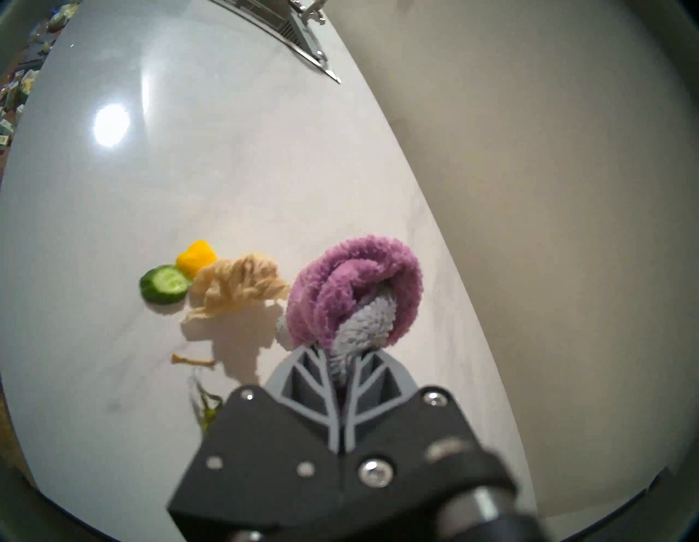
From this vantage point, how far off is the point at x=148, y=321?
Close to 146 mm.
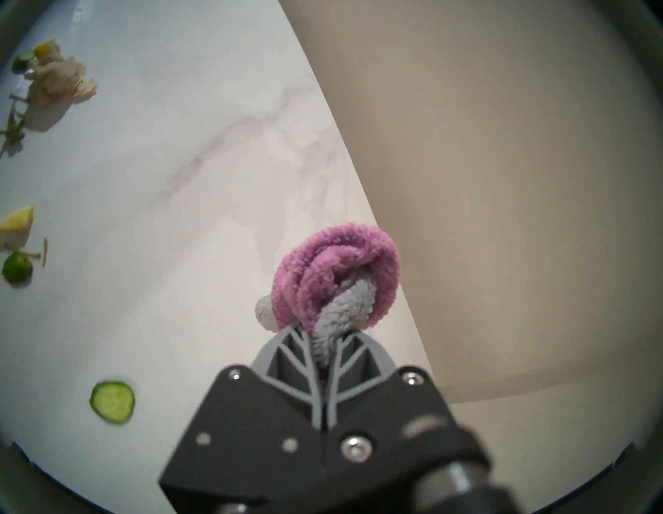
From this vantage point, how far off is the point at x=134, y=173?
Close to 200 mm.
